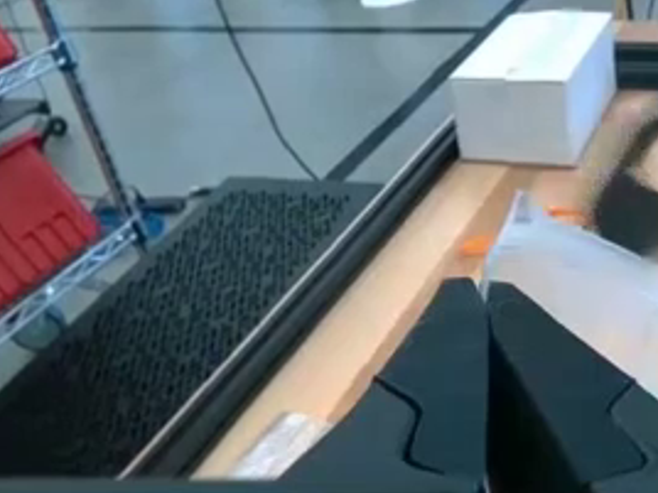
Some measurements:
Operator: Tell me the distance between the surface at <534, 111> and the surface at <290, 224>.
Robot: 40.6 cm or so.
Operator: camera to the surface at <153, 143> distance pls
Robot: About 273.1 cm.
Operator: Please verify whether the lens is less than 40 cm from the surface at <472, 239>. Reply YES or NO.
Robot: NO
